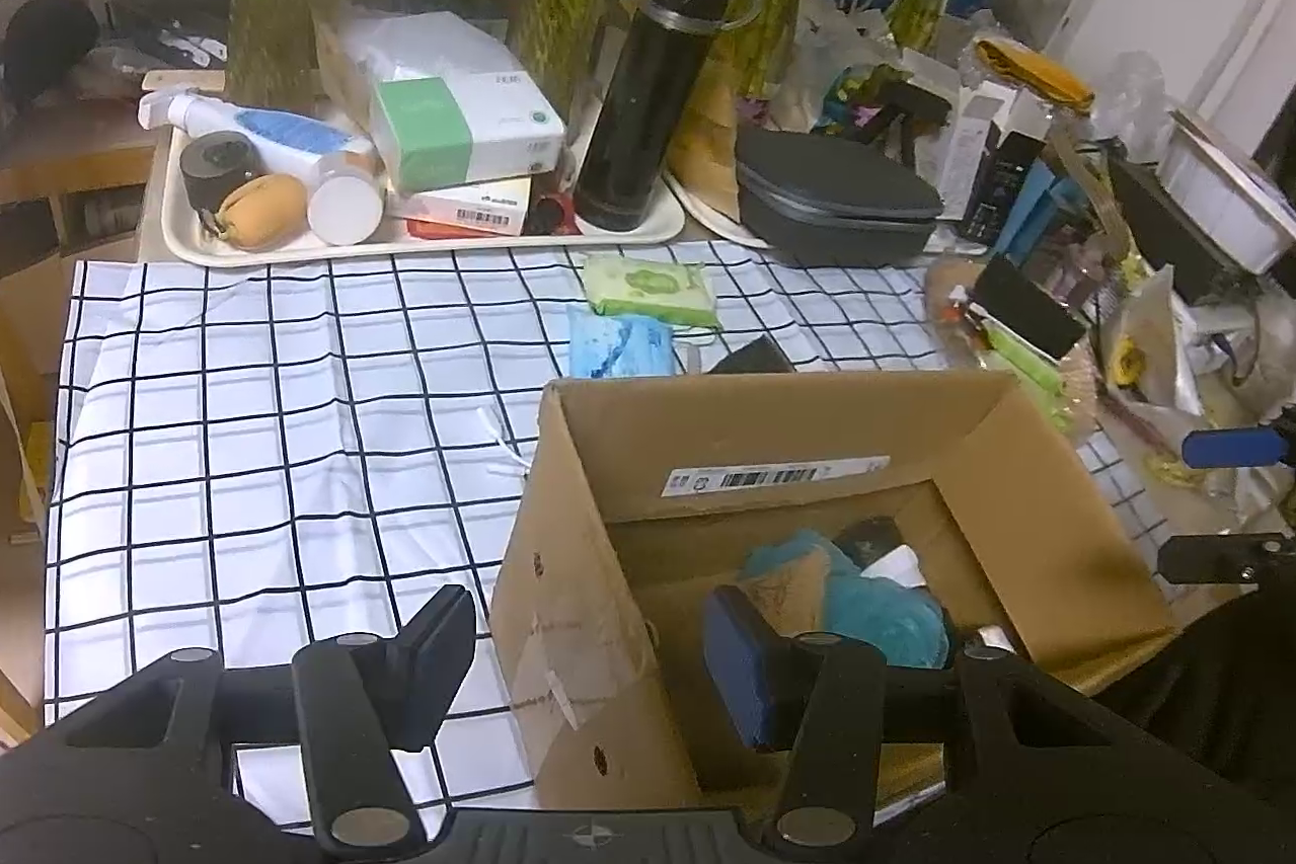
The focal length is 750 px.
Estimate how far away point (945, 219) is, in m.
0.809
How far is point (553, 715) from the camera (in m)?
0.283
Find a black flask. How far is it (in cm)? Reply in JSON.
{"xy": [679, 18], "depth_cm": 48.6}
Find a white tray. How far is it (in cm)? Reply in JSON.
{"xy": [189, 242], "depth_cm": 48.2}
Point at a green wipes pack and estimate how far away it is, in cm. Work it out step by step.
Location: (674, 293)
Opposite edges: (582, 281), (713, 299)
Size in pixels = √((713 - 582)² + (299 - 281)²) = 132 px
Physical size ≈ 10.4 cm
Distance from the camera = focal length × physical size / size in pixels = 750 × 10.4 / 132 = 59.1 cm
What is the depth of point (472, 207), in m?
0.557
